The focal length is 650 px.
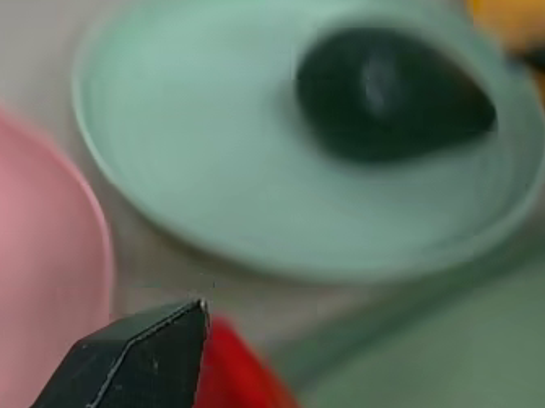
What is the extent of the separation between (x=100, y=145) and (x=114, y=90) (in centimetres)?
3.6

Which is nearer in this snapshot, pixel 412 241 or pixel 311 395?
pixel 311 395

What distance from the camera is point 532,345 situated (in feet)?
0.706

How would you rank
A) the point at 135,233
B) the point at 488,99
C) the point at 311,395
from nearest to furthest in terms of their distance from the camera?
the point at 311,395 → the point at 135,233 → the point at 488,99

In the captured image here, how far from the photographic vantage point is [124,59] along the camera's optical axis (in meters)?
0.287

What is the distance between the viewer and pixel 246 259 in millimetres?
225

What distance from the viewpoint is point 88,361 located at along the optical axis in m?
0.075

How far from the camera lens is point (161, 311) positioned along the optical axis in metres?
0.095

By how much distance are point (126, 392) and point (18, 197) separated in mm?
180

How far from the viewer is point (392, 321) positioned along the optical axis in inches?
8.61

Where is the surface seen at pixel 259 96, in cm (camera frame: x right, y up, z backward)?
(-0.5, 4.7, -29.4)

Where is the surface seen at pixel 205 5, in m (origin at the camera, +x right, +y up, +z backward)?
(-0.030, 0.092, -0.316)

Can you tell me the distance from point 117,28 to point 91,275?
0.403 ft

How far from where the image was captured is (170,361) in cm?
8.8

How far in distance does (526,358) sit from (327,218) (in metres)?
0.090

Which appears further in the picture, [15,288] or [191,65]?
[191,65]

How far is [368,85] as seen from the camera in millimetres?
260

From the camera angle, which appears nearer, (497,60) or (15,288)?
(15,288)

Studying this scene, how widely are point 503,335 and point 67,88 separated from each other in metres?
0.202

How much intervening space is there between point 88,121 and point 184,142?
3.6 cm

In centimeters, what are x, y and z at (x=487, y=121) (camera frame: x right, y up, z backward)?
(9.3, 3.6, -27.3)

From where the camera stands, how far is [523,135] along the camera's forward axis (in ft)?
0.907

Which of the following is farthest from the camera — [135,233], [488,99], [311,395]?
[488,99]
